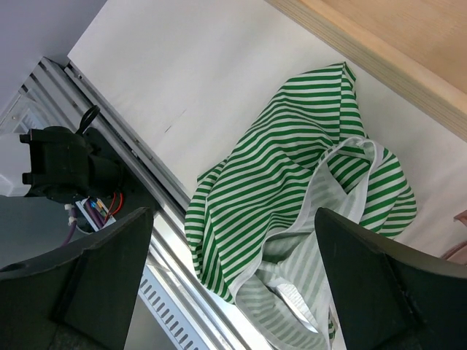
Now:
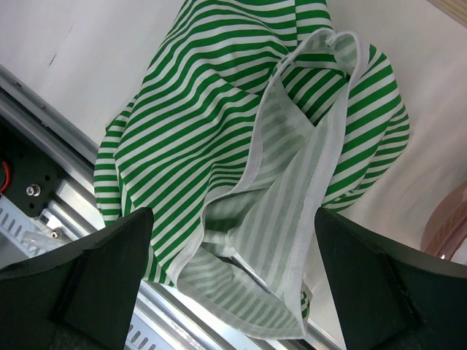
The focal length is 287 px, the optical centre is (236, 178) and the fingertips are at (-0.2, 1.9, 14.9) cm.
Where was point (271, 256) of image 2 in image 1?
[309, 279]
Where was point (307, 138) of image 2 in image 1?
[341, 202]
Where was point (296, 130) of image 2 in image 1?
[334, 196]
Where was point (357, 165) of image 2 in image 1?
[374, 224]
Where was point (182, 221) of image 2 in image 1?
[245, 250]
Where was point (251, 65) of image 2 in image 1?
[307, 149]
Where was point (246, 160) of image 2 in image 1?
[297, 212]
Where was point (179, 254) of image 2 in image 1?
[240, 275]
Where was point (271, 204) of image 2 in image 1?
[313, 243]
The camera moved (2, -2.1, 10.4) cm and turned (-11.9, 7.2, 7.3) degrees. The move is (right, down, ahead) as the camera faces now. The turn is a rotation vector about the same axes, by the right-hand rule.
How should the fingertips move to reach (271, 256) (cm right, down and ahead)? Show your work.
Same point in image 1: (309, 279)
Lens distortion: small
Without the rotation = (309, 279) rotated by (11.9, -7.2, -7.3) degrees = (277, 207)
Parallax in y = 207 - 256 = -49 px
Pixels from centre = 207 - 178 = 29 px
Depth = (focal length * move down - pixels from centre * move ahead) / parallax = (287 * (-2.1) - 29 * 10.4) / (-49) = (-602.7 - 301.6) / (-49) = -904.3 / (-49) = 18.5 cm
Right of the camera = (x - centre x) * depth / focal length = (271 - 236) * 18.5 / 287 = 2.3 cm
Down from the camera = (y - centre y) * depth / focal length = (256 - 178) * 18.5 / 287 = 5.0 cm
Offset = (right, down, depth) - fingertips = (2.3, 5.0, 18.5) - (-0.2, 1.9, 14.9) = (2.5, 3.1, 3.6) cm
If I closed now, would that point be between the fingertips? no
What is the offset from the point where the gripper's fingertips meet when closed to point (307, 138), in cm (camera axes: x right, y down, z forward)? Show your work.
Same point in image 1: (341, 202)
Lens distortion: small
Without the rotation = (341, 202) rotated by (11.9, -7.2, -7.3) degrees = (301, 131)
Parallax in y = 131 - 138 = -7 px, too small to triangulate
Depth: about 19.6 cm
Right of the camera = (x - centre x) * depth / focal length = (307 - 236) * 19.6 / 287 = 4.8 cm
Down from the camera = (y - centre y) * depth / focal length = (138 - 178) * 19.6 / 287 = -2.7 cm
Offset = (right, down, depth) - fingertips = (4.8, -2.7, 19.6) - (-0.2, 1.9, 14.9) = (5.0, -4.6, 4.7) cm
If I closed now, would that point be between the fingertips? no
